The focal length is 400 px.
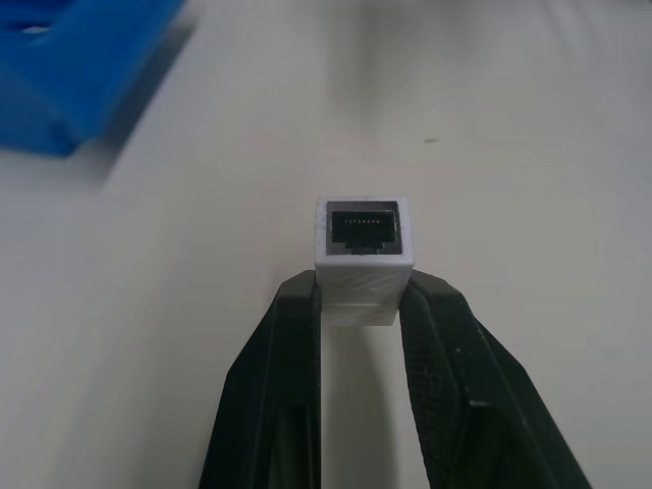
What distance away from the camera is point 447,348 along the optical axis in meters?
0.07

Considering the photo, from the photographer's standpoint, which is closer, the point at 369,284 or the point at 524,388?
the point at 524,388

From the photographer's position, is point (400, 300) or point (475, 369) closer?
point (475, 369)

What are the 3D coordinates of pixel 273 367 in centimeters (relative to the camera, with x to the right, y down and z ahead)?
(-0.9, 2.0, 6.5)

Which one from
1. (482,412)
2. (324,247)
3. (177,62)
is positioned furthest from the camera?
(177,62)

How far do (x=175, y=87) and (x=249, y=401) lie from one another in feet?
0.61

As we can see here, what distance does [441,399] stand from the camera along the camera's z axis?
67 mm

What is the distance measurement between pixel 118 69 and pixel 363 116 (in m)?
0.11

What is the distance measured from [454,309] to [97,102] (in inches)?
5.99

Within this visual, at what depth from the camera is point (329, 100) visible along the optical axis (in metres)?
0.20

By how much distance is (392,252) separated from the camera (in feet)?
0.28

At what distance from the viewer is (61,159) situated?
171 millimetres

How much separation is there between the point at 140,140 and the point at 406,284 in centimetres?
14.7

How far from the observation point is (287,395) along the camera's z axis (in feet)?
0.20

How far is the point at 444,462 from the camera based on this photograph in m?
0.07

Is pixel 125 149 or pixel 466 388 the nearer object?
pixel 466 388

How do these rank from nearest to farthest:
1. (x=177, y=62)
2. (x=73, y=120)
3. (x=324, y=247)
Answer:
(x=324, y=247), (x=73, y=120), (x=177, y=62)

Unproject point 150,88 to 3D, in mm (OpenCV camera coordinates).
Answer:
(-88, -79, 198)

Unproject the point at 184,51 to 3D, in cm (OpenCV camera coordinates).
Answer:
(-7.7, -10.6, 21.5)

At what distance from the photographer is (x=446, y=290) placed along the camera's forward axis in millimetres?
81

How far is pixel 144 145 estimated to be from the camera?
6.99 inches

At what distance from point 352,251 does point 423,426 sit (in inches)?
1.45
